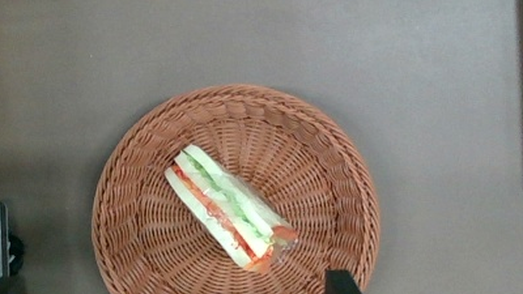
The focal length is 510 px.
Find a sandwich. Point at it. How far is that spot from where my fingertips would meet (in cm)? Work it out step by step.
Where the fingertips would meet: pixel (209, 272), depth ≈ 16.3 cm
Sandwich: pixel (230, 208), depth ≈ 48.2 cm
Forward = object depth − fingertip depth = 48.2 − 16.3 = 31.9 cm
Right of the fingertips ≈ -0.3 cm
Down from the fingertips ≈ 4.1 cm
Straight-line distance = √(forward² + right² + down²) = √(31.9² + (-0.3)² + 4.1²) = 32.2 cm
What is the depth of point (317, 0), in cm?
55.4
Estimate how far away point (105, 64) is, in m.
0.556
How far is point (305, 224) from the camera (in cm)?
56.1
